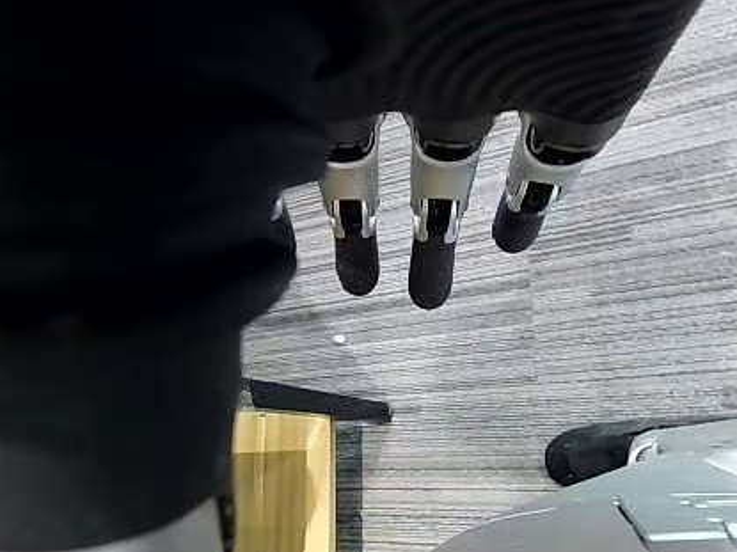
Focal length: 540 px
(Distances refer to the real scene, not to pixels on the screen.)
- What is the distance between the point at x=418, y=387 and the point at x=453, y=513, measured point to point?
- 144 millimeters
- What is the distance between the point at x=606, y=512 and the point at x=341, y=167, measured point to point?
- 96 millimeters
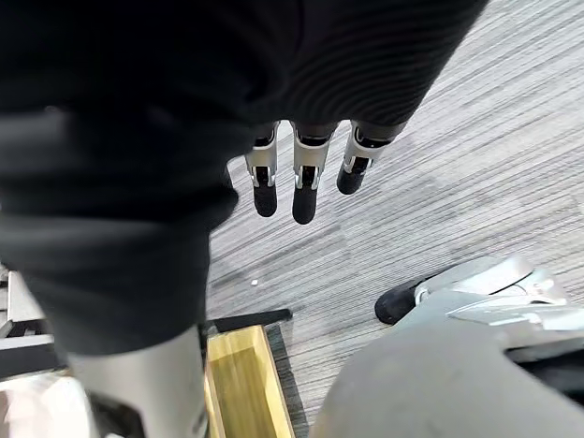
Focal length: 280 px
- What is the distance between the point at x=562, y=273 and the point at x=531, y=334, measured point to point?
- 487 millimeters
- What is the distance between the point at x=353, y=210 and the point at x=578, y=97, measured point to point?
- 417 millimeters
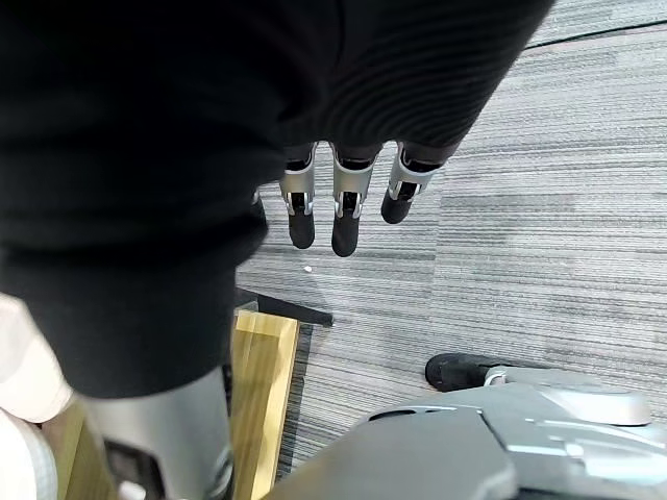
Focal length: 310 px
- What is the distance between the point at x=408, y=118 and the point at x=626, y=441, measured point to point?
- 161 millimeters
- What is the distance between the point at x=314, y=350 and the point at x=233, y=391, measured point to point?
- 161 millimeters
